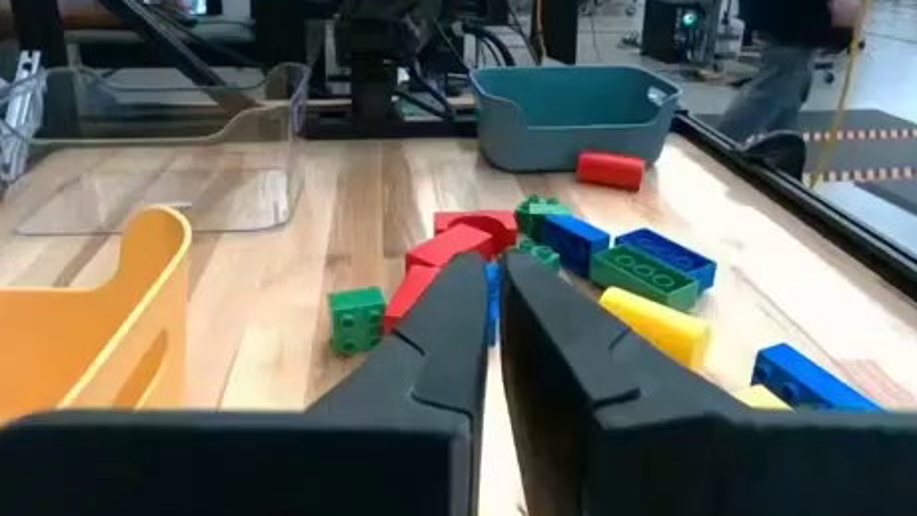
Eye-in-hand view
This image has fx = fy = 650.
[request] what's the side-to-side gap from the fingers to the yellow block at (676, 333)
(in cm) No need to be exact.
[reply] 13 cm to the right
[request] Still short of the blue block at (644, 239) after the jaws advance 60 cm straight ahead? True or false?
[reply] False
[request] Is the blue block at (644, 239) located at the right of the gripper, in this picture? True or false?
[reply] True
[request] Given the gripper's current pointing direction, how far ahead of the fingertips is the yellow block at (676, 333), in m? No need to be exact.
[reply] 0.21 m
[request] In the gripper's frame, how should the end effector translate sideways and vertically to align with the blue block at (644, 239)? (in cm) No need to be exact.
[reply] 15 cm to the right; 16 cm down
